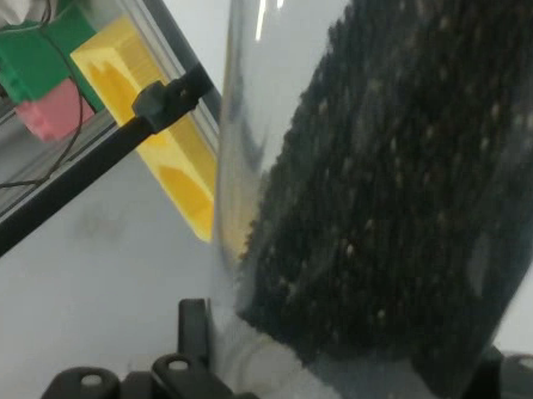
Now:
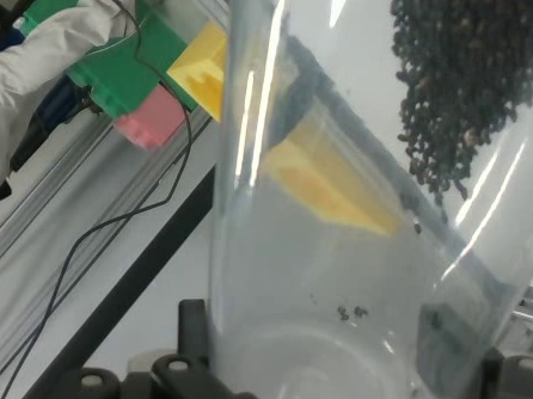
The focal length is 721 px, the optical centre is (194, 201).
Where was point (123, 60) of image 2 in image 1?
[37, 45]
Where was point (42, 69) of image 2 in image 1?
out of view
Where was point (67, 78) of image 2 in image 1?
out of view
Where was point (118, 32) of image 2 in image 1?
[36, 16]
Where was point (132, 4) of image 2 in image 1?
out of view
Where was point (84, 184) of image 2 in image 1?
out of view
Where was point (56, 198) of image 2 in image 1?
out of view
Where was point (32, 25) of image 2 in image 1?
out of view
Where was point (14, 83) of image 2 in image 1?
out of view
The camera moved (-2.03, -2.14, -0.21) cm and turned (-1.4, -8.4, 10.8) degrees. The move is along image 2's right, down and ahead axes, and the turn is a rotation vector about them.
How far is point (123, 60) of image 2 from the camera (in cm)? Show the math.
In image 1: (37, 45)
Lens distortion: small
Without the rotation = (37, 45) rotated by (1.4, 8.4, -10.8) degrees = (117, 52)
Disparity in y = 52 − 60 = -8 px, too small to triangulate
Depth by eye ≈ 232.0 cm
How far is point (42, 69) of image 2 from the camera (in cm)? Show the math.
In image 1: out of view, so can't triangulate
Depth by eye ≈ 208.9 cm
